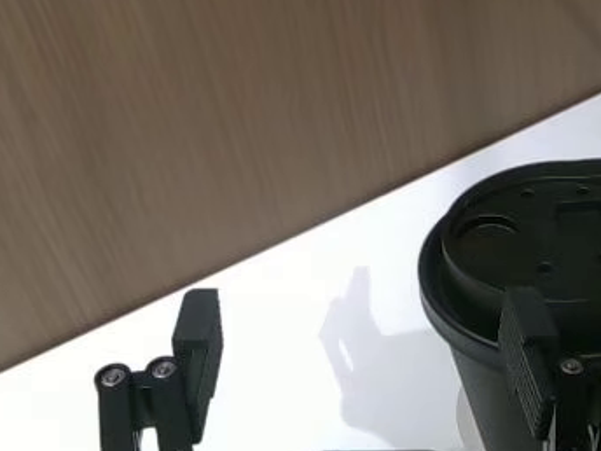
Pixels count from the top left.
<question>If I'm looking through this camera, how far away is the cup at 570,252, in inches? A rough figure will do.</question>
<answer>The depth is 8 in.</answer>
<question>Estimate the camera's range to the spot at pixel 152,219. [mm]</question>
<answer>Maybe 383 mm.</answer>
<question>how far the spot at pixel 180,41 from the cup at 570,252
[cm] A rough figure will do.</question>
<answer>It's about 23 cm.</answer>
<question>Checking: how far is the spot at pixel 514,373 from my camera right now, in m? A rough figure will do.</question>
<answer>It's roughly 0.16 m from the lens.</answer>
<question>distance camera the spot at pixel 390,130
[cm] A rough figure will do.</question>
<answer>I'd say 42 cm.</answer>
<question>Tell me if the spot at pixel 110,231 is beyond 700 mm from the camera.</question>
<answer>no</answer>
